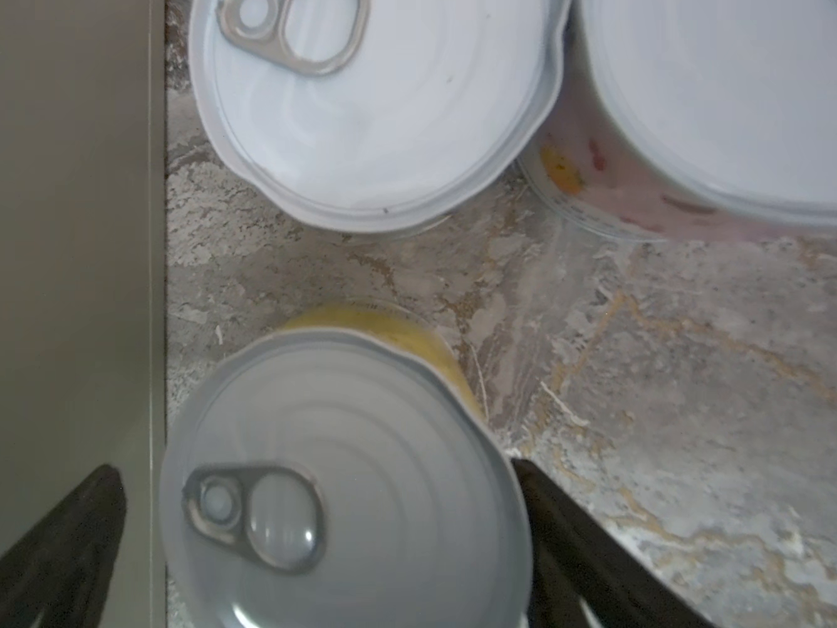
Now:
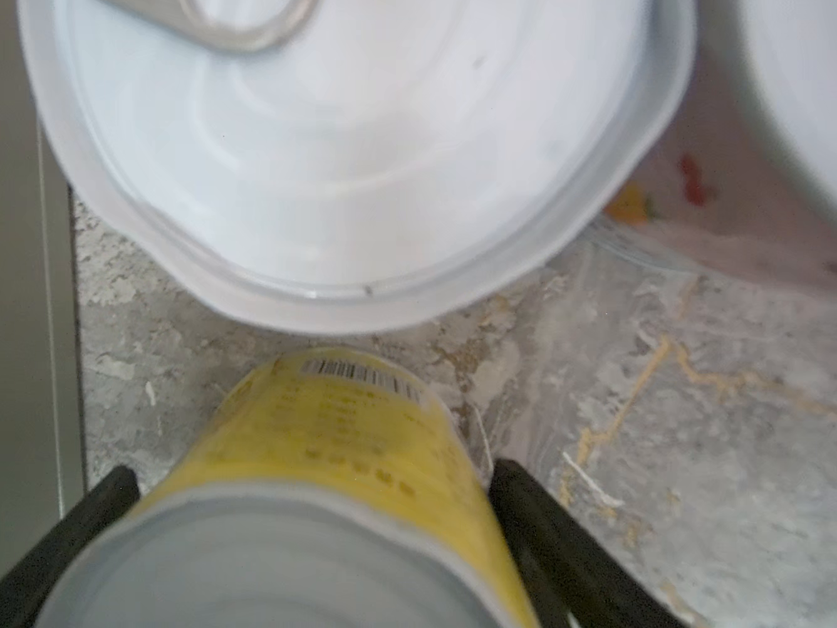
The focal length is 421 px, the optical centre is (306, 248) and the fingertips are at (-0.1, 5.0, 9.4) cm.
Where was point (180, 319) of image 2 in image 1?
[244, 276]
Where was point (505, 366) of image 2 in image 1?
[494, 313]
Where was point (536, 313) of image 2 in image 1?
[519, 271]
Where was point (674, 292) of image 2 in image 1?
[625, 256]
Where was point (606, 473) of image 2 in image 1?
[574, 398]
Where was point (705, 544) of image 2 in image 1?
[655, 457]
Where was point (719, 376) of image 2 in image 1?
[661, 321]
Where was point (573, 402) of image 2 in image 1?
[548, 341]
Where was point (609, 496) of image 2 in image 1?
[577, 416]
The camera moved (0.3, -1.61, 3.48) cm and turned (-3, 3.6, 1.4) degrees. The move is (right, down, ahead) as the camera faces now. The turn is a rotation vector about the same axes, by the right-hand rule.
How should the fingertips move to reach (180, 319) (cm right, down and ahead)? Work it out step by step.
In image 1: (244, 276)
Lens distortion: small
Without the rotation = (244, 276) rotated by (3, -3.6, -1.4) degrees = (217, 256)
Disparity in y = 256 - 319 = -63 px
Pixels from centre = 256 - 248 = 8 px
Depth = (focal length * move down - pixels from centre * move ahead) / disparity = (421 * (-1.61) - 8 * 3.48) / (-63) = (-677.81 - 27.84) / (-63) = -705.65 / (-63) = 11.2 cm
Right of the camera = (x - centre x) * depth / focal length = (180 - 306) * 11.2 / 421 = -3.4 cm
Down from the camera = (y - centre y) * depth / focal length = (319 - 248) * 11.2 / 421 = 1.9 cm
From the fingertips = (right, down, depth) - fingertips = (-3.4, 1.9, 11.2) - (-0.1, 5.0, 9.4) = (-3.3, -3.1, 1.8) cm
Would closing now pinch that exact spot? no
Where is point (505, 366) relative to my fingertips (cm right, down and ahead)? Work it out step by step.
In image 1: (494, 313)
Lens distortion: small
Without the rotation = (494, 313) rotated by (3, -3.6, -1.4) degrees = (463, 285)
Disparity in y = 285 - 366 = -81 px
Pixels from centre = 285 - 248 = 37 px
Depth = (focal length * move down - pixels from centre * move ahead) / disparity = (421 * (-1.61) - 37 * 3.48) / (-81) = (-677.81 - 128.76) / (-81) = -806.57 / (-81) = 10.0 cm
Right of the camera ≈ 4.7 cm
Down from the camera ≈ 2.6 cm
From the fingertips = (right, down, depth) - fingertips = (4.7, 2.6, 10.0) - (-0.1, 5.0, 9.4) = (4.8, -2.4, 0.6) cm
Would closing now pinch that exact spot? no
